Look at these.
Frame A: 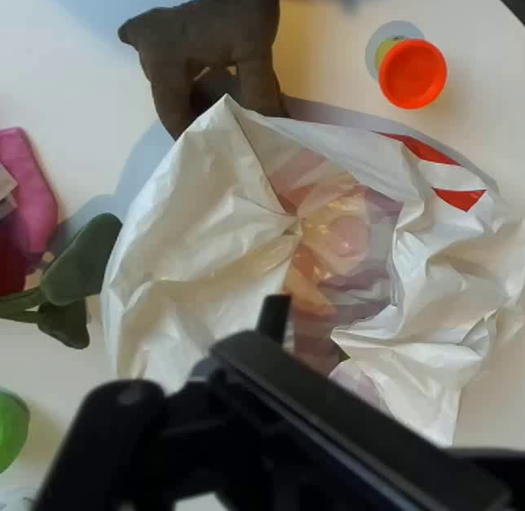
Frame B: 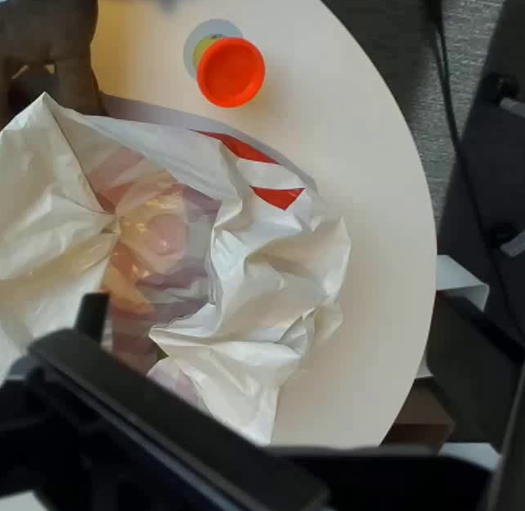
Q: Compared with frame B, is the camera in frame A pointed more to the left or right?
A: left
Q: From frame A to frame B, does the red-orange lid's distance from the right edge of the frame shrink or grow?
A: grow
